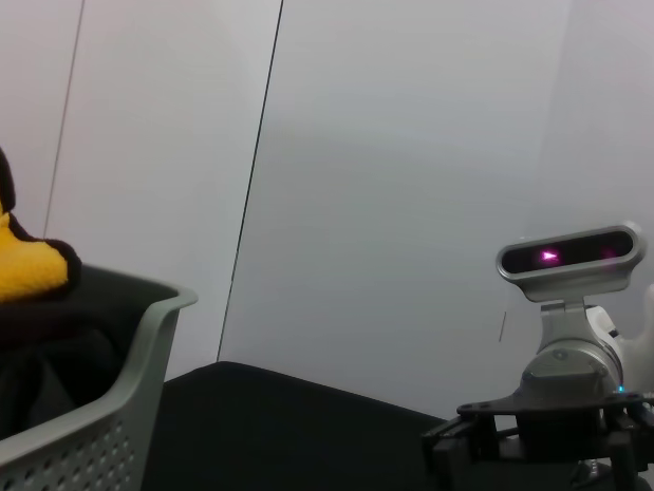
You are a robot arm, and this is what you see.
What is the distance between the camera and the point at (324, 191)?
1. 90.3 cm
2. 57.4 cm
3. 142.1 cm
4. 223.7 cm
1

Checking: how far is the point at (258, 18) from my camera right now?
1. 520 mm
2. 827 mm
2

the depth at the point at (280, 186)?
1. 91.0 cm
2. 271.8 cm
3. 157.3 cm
1

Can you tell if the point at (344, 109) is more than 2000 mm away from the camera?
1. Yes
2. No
2

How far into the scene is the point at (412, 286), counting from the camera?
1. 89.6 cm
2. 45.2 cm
1

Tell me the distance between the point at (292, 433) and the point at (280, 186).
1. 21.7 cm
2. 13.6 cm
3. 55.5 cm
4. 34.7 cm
4

